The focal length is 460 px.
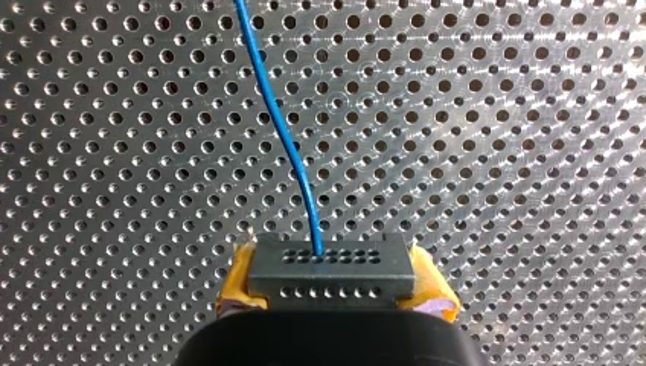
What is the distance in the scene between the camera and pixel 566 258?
0.35 metres

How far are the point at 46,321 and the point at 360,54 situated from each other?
32.6 cm

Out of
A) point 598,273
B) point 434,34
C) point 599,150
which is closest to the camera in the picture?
point 434,34

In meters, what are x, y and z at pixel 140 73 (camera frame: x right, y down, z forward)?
(-0.121, -0.080, 0.303)

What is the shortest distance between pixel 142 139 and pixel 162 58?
0.06 m

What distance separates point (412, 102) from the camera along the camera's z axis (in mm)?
307

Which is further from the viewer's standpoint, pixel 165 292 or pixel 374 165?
pixel 165 292

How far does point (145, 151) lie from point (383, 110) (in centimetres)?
16.8

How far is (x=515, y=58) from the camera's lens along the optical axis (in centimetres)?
29.6

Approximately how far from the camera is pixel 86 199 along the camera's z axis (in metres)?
0.34

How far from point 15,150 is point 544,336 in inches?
16.68

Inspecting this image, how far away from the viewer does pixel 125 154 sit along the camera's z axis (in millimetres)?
323

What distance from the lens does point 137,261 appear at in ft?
1.16

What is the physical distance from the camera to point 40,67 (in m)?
0.30

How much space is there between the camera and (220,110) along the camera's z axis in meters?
0.31

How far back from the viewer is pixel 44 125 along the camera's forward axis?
0.32 meters

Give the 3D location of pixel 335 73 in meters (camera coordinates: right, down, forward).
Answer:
(0.007, -0.081, 0.305)

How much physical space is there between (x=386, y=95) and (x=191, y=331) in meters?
0.24

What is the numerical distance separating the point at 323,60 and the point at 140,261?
20.5 cm

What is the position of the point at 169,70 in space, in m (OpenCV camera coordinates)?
(-0.102, -0.082, 0.302)

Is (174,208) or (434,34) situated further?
(174,208)

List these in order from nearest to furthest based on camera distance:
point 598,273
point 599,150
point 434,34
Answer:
1. point 434,34
2. point 599,150
3. point 598,273

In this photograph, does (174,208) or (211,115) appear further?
(174,208)
